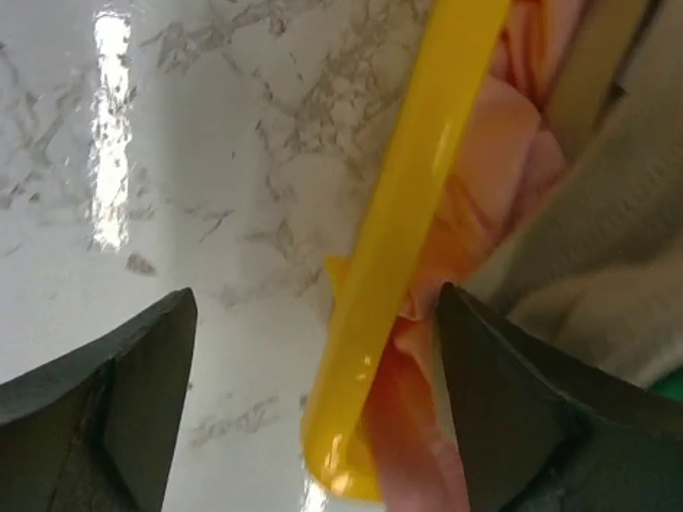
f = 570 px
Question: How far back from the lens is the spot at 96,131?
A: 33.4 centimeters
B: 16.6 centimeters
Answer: B

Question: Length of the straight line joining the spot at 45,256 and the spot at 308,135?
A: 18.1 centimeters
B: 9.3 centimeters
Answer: B

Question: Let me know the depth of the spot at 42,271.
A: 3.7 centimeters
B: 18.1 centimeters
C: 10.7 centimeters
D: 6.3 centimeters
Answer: B

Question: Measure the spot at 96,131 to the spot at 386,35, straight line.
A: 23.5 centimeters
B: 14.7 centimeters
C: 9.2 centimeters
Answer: C

